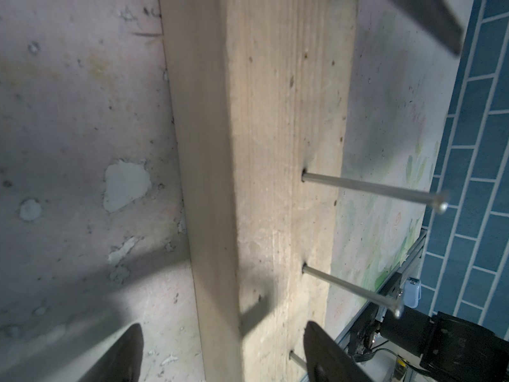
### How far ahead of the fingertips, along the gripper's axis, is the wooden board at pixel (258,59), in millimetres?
24

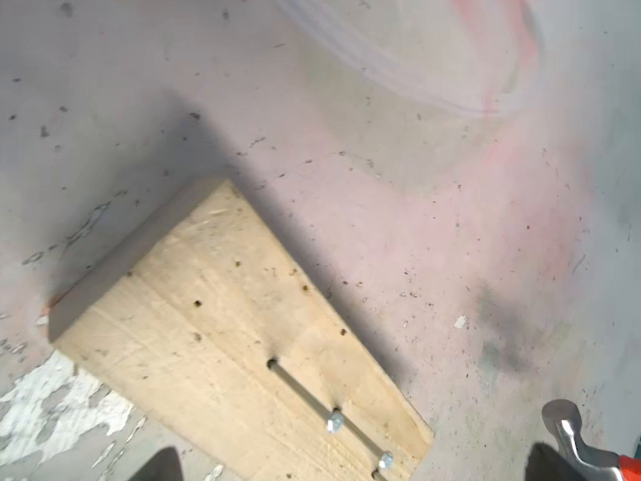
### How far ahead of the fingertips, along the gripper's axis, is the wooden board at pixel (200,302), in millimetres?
63

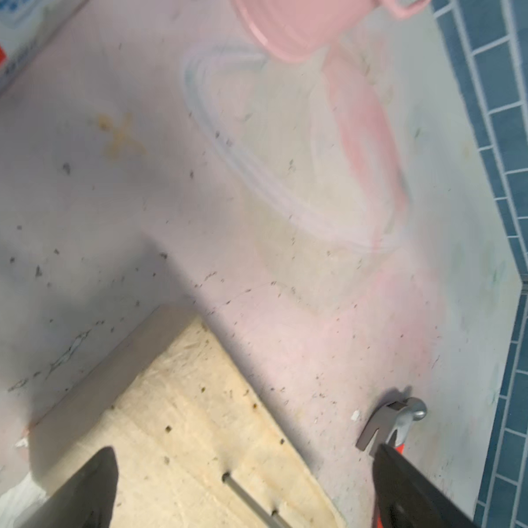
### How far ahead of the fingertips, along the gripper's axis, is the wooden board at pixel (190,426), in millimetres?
27

